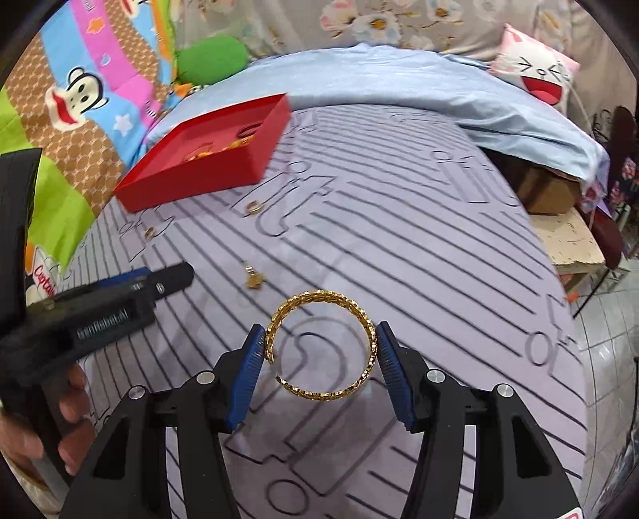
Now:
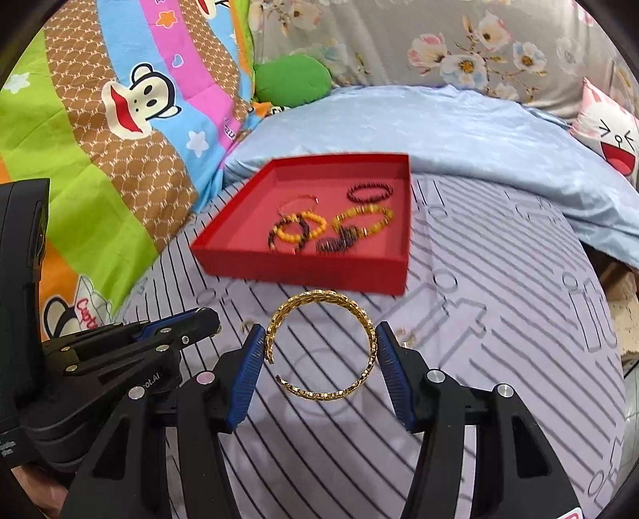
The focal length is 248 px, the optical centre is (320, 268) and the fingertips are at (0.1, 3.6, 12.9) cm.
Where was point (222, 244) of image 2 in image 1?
[135, 180]
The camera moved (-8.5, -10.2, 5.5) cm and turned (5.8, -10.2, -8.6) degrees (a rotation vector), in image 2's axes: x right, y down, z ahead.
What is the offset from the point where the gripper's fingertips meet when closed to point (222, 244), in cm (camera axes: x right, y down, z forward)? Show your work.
In image 1: (135, 180)
Lens distortion: too large to triangulate
Depth by eye ≈ 32.2 cm
Right of the camera ≈ -13.5 cm
Down from the camera ≈ -3.3 cm
From the fingertips = (right, down, depth) − fingertips = (-13.5, -3.3, 32.2) − (0.1, 3.6, 12.9) = (-13.6, -6.9, 19.3) cm
Between the fingers? no
